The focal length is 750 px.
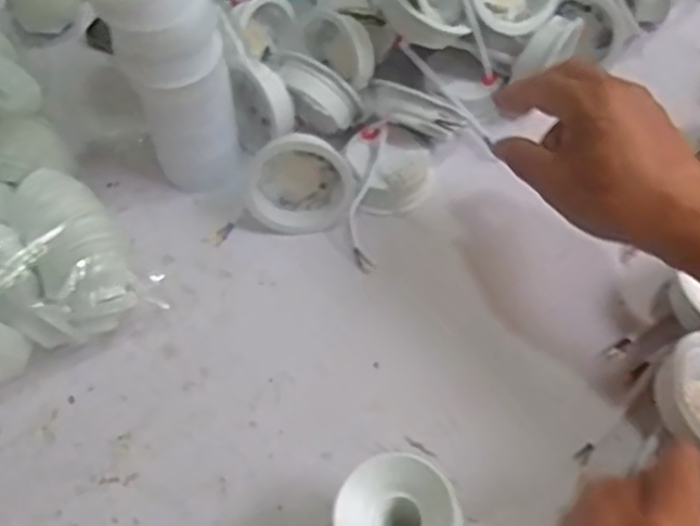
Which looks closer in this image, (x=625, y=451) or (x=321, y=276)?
(x=625, y=451)

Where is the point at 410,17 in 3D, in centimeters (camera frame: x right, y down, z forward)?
(4.1, -16.7, 51.2)

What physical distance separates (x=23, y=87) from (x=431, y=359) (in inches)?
14.25

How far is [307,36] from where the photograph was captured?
58.0 centimetres

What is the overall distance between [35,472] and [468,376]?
0.265 metres

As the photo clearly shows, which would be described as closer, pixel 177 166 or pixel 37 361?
pixel 37 361

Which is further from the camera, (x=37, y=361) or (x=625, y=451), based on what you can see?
(x=37, y=361)

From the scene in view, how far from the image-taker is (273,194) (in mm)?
522

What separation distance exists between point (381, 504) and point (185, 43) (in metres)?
0.284

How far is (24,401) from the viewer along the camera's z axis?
46.2cm

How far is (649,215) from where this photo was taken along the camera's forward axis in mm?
359

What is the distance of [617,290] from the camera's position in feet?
1.613

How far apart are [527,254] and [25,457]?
1.128 ft

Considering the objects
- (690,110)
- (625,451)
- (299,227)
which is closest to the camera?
(625,451)

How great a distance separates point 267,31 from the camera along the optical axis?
1.930ft

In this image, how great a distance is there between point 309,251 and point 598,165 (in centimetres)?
21.1

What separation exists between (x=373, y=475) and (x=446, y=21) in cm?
32.3

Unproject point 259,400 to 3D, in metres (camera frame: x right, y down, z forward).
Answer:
(-0.056, 0.085, 0.460)

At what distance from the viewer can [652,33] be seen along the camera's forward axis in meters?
0.600

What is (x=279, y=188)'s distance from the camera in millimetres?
521

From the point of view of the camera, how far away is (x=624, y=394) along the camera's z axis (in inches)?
17.52

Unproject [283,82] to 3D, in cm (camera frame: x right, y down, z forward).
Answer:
(-4.6, -12.5, 52.1)

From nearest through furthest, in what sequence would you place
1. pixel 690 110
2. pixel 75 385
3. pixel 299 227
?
pixel 75 385 < pixel 299 227 < pixel 690 110
